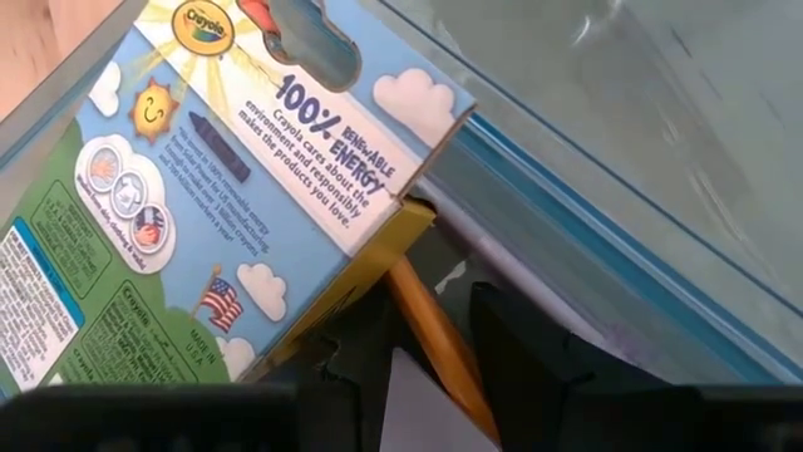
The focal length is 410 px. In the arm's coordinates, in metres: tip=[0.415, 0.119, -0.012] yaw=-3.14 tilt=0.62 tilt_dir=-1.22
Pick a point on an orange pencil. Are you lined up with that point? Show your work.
Orange pencil: at (432, 329)
Where the gripper would land, going straight down: (436, 297)
Offset right in the picture ≈ 0.001 m
Offset up in the picture ≈ -0.008 m
Picture right, in the arm's axes = (cos(yaw), sin(yaw)) = (cos(-3.14), sin(-3.14)) = (-1.000, -0.002)
Picture up, in the arm's axes = (-sin(yaw), cos(yaw)) = (0.002, -1.000)
Move = offset right · picture right + offset up · picture up = 0.001 · (-1.000, -0.002) + (-0.008) · (0.002, -1.000) = (-0.001, 0.008) m
New position = tip + move = (0.415, 0.119) + (-0.001, 0.008) = (0.414, 0.127) m
Length of the move = √((-0.001)² + 0.008²) = 0.008 m
Lined up (within 0.02 m)? 0.008 < 0.02, so yes
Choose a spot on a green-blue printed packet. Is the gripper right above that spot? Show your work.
Green-blue printed packet: at (226, 176)
Where the gripper would land, going straight down: (436, 297)
Offset right in the picture ≈ -0.035 m
Offset up in the picture ≈ 0.021 m
Picture right, in the arm's axes = (cos(yaw), sin(yaw)) = (cos(-3.14), sin(-3.14)) = (-1.000, -0.002)
Picture up, in the arm's axes = (-sin(yaw), cos(yaw)) = (0.002, -1.000)
Move = offset right · picture right + offset up · picture up = -0.035 · (-1.000, -0.002) + 0.021 · (0.002, -1.000) = (0.035, -0.021) m
New position = tip + move = (0.415, 0.119) + (0.035, -0.021) = (0.450, 0.098) m
Length of the move = √(0.035² + (-0.021)²) = 0.041 m
Lined up (within 0.02 m)? 0.041 ≥ 0.02, so no
